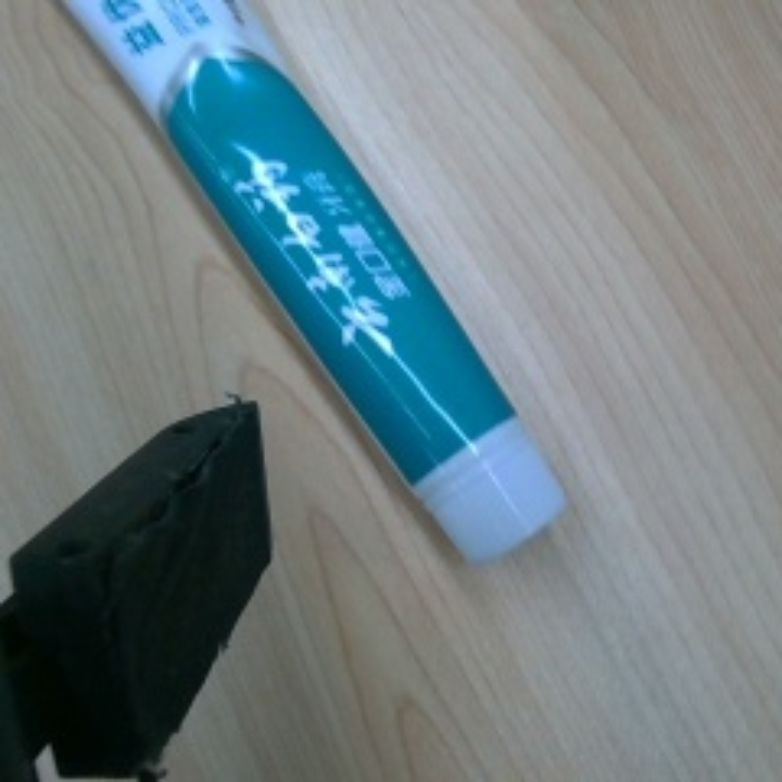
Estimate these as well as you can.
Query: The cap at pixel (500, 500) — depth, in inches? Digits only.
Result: 6.0
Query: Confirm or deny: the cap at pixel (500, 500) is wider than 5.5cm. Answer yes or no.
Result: No.
